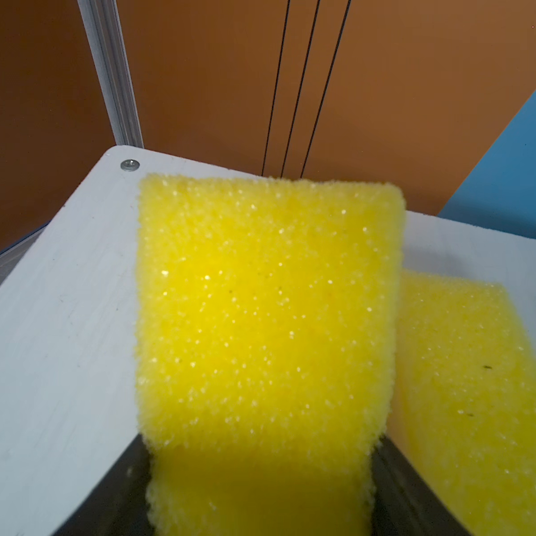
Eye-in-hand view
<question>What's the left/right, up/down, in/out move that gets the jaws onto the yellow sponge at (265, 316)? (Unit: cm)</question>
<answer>About 0.1cm to the left, 4.8cm up and 0.7cm back.</answer>
